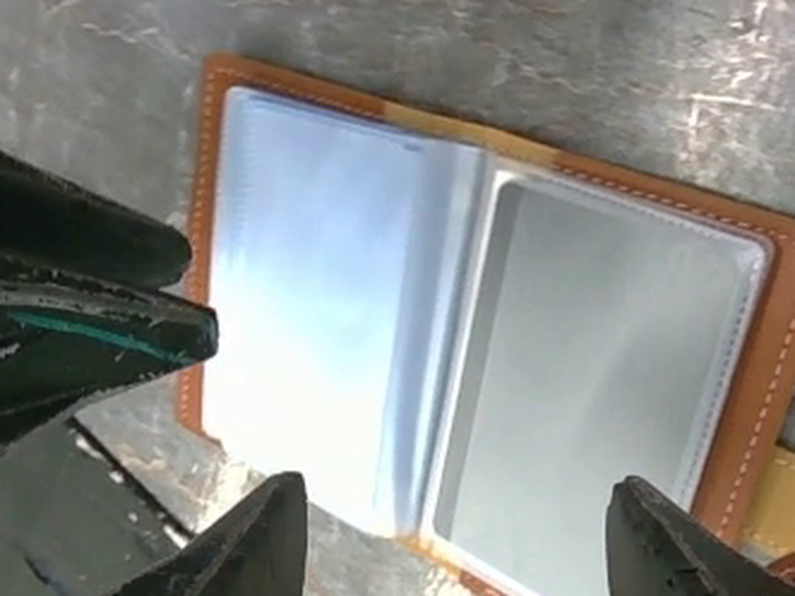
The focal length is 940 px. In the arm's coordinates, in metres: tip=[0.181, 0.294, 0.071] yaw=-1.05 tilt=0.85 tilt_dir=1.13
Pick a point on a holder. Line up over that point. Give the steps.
Holder: pixel (495, 349)
Going straight down, the gripper lands at: (596, 424)
Error right in the picture ≈ -0.024 m
Error up in the picture ≈ 0.014 m
Picture right, in the arm's axes = (cos(yaw), sin(yaw)) = (cos(-1.05), sin(-1.05)) = (0.498, -0.867)
Picture up, in the arm's axes = (-sin(yaw), cos(yaw)) = (0.867, 0.498)
Move = error right × picture right + error up × picture up = -0.024 × (0.498, -0.867) + 0.014 × (0.867, 0.498) = (0.000, 0.028) m
New position = tip + move = (0.181, 0.294) + (0.000, 0.028) = (0.181, 0.322) m
Distance to move = √(0.000² + 0.028²) = 0.028 m
Already lined up (within 0.02 m)? 0.028 ≥ 0.02, so no
